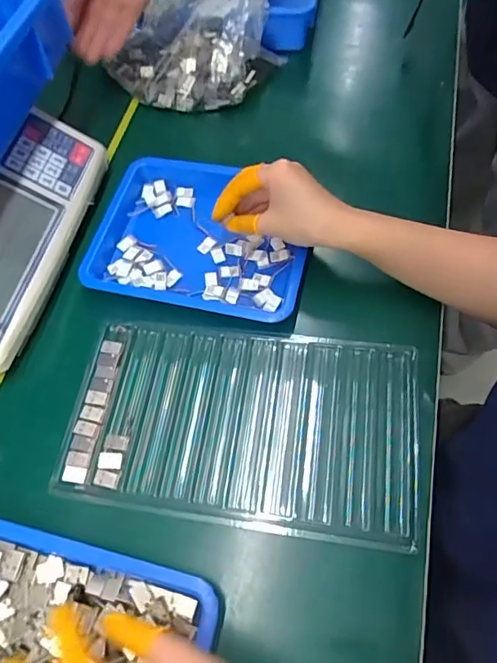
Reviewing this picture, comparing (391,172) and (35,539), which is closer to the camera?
(35,539)

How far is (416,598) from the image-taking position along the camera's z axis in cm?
36.5

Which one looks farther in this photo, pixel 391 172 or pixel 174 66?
pixel 391 172

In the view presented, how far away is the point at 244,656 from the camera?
1.188 ft

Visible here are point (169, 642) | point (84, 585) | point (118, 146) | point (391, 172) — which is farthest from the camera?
point (391, 172)

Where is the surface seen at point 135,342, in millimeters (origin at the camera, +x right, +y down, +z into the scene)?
(-107, 10, 467)

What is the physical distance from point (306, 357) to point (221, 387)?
8.2 cm

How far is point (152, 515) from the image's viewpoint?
1.331ft

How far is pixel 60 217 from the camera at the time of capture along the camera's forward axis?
0.506 meters

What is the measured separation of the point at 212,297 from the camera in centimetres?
47.5

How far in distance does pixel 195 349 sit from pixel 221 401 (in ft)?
0.183

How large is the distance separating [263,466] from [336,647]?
0.433 feet

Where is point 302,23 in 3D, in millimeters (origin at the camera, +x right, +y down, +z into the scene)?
(67, -388, 600)

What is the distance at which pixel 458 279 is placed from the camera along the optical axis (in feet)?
1.352

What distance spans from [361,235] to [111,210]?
0.933ft

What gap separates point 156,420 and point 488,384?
850 mm

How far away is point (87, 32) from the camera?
524 mm

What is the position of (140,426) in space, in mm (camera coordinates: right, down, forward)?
(-95, 82, 436)

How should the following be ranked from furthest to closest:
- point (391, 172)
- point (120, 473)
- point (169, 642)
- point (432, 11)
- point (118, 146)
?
point (391, 172) → point (118, 146) → point (432, 11) → point (120, 473) → point (169, 642)

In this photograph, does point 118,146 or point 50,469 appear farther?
point 118,146

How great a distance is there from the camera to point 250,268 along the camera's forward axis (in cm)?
49.0

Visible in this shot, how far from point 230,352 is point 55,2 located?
14.55 inches

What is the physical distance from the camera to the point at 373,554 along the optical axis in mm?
379
